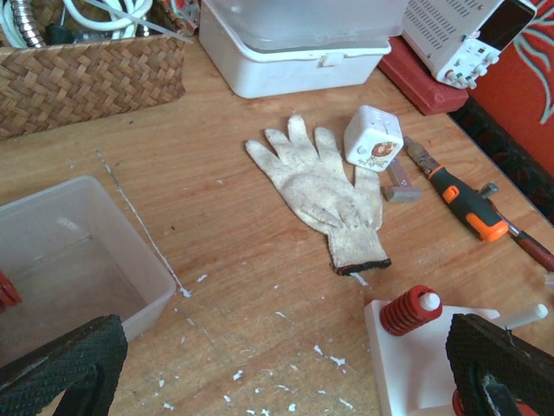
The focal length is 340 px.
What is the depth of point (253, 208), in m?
0.356
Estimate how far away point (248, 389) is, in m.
0.260
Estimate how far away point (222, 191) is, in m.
0.355
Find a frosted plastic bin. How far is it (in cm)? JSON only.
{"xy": [254, 74], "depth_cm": 41.3}
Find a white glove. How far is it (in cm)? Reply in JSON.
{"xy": [310, 179], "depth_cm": 39.6}
